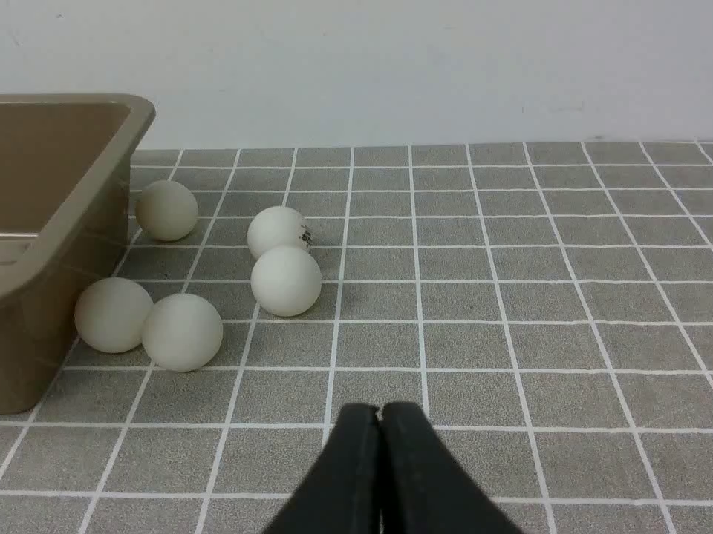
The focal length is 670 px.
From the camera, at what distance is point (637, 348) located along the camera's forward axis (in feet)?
1.168

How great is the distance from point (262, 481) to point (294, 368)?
0.072m

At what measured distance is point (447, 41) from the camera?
1.716ft

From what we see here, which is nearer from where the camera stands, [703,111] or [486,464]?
[486,464]

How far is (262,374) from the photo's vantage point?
0.351m

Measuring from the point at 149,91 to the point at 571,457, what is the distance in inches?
16.90

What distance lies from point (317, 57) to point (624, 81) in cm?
24.5

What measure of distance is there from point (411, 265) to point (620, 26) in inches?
10.25

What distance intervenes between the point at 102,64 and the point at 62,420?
1.046ft

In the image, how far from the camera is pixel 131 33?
0.522 metres

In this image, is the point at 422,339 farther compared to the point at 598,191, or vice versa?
the point at 598,191

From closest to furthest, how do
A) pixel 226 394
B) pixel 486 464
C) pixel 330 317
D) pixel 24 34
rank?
pixel 486 464 → pixel 226 394 → pixel 330 317 → pixel 24 34

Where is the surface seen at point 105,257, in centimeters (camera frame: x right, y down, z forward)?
(-15.3, -0.6, 41.2)

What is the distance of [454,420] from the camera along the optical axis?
12.61 inches

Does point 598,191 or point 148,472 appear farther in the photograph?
point 598,191

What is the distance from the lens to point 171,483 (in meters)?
0.297

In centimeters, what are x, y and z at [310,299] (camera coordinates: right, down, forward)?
(-2.6, 1.8, 37.7)

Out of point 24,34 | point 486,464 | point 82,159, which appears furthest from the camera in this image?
point 24,34

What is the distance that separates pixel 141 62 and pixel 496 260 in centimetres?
32.1

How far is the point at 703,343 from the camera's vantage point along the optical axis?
35.7 centimetres

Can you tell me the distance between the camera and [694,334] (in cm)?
36.4

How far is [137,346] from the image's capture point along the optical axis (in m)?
0.374

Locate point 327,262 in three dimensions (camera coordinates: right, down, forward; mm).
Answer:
(-19, -3, 436)
